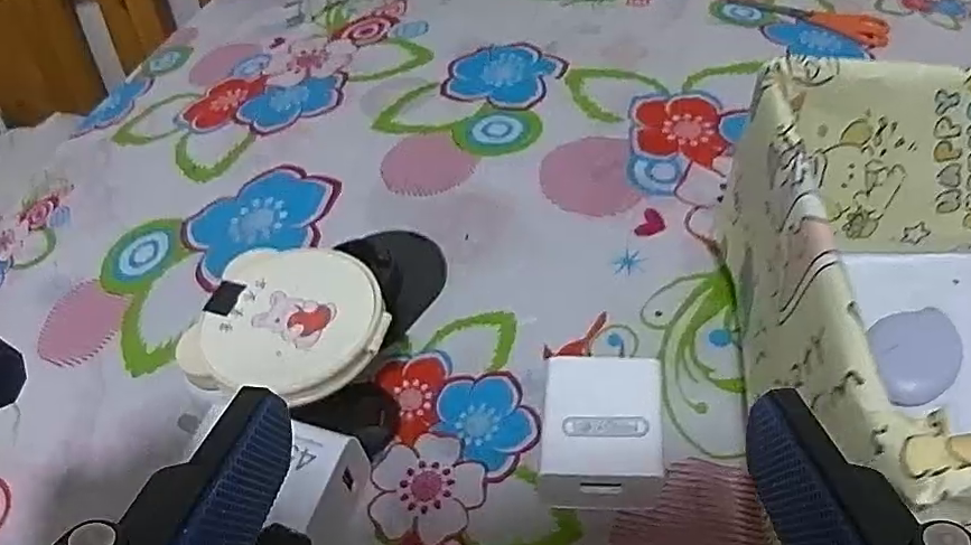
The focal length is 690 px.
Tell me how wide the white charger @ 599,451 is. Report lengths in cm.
For the white charger @ 599,451, the width is 3.7 cm.
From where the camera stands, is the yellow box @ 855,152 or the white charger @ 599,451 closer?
The nearer to the camera, of the yellow box @ 855,152 and the white charger @ 599,451, is the white charger.
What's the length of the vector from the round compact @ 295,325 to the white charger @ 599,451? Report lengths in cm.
From the round compact @ 295,325 to the white charger @ 599,451 it is 11.8 cm.
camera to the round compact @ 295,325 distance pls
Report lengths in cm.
The depth of the round compact @ 295,325 is 24.1 cm.
